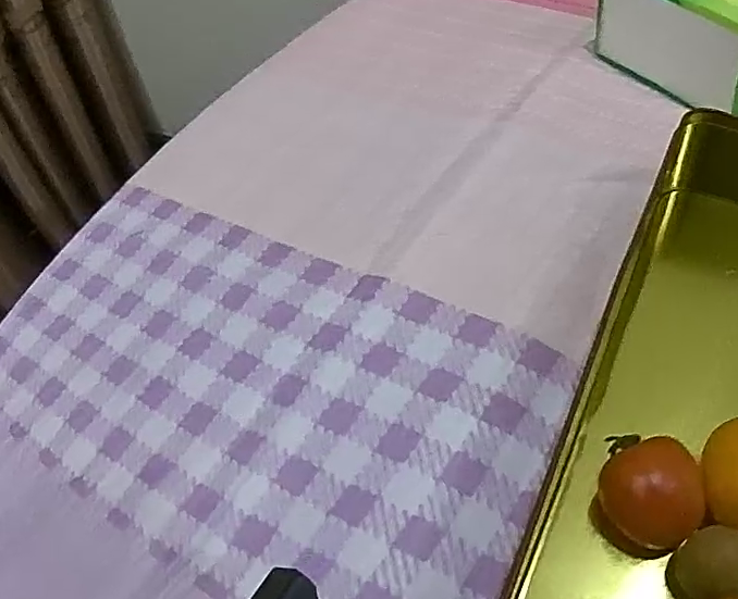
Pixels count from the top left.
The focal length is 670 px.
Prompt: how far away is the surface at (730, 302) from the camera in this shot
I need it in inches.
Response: The surface at (730, 302) sits about 9.5 in away.

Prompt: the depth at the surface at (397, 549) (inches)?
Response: It's 8.1 in away.

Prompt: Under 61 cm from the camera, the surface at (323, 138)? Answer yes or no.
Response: Yes.

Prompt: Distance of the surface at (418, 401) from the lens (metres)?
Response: I'd say 0.239 m.

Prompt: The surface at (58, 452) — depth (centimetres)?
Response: Roughly 25.9 cm from the viewpoint.

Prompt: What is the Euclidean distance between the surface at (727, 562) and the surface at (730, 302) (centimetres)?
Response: Approximately 11.7 cm.

